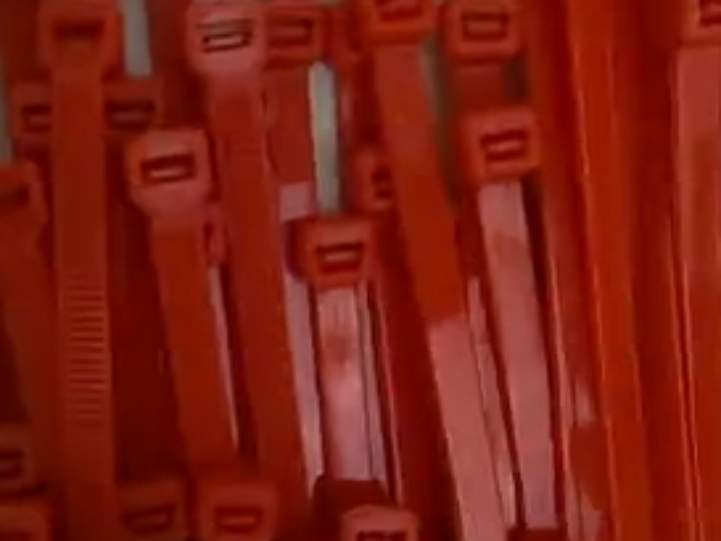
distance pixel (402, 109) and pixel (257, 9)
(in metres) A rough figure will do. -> 0.02
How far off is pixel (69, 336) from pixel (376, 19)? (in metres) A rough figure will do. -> 0.05
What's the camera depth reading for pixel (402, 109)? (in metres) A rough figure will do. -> 0.12
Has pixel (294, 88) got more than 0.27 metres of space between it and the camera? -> no
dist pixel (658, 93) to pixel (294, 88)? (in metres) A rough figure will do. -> 0.04
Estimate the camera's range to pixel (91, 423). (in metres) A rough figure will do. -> 0.12
